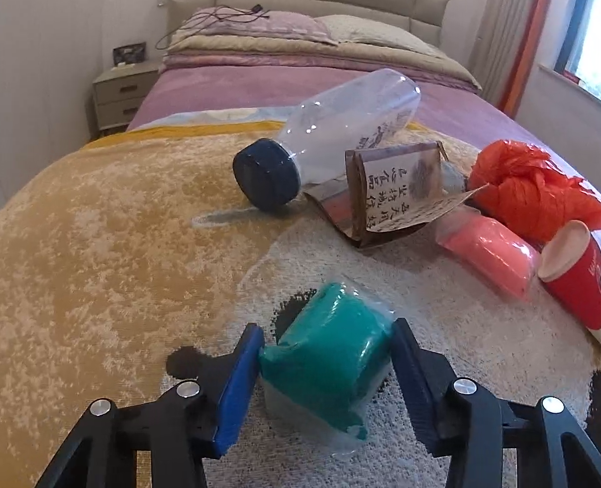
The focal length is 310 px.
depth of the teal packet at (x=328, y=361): 3.7 inches
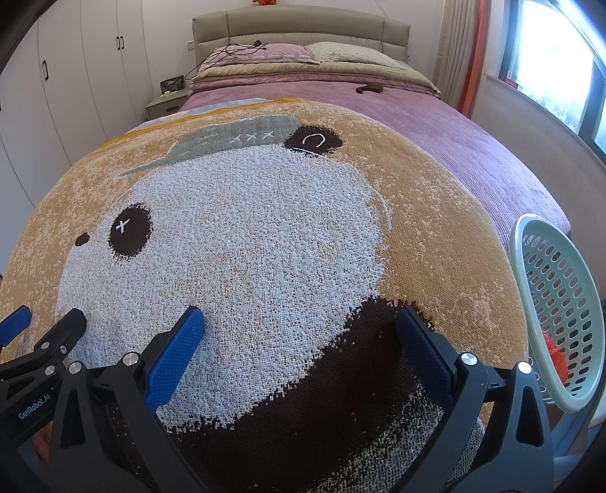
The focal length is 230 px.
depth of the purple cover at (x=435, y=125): 31.0 inches
